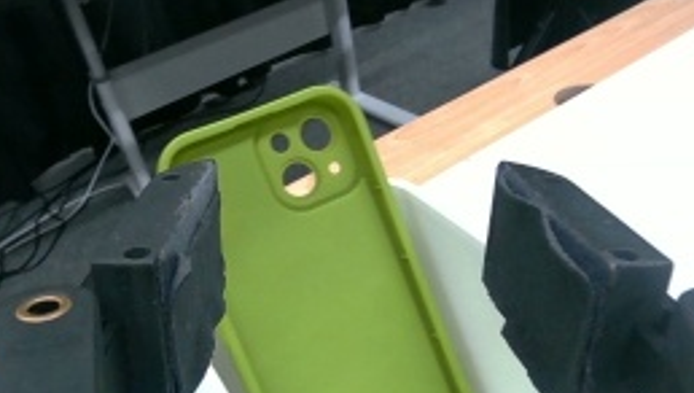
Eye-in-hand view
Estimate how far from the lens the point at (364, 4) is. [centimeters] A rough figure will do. The camera is 242 cm from the point at (364, 4).
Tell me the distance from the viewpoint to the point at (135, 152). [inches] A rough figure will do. About 63 in.
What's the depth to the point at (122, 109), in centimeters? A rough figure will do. The point at (122, 109) sits about 163 cm away.
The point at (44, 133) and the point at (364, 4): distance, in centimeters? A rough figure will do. That's roughly 132 cm.
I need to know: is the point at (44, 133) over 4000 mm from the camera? No
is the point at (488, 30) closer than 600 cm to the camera Yes
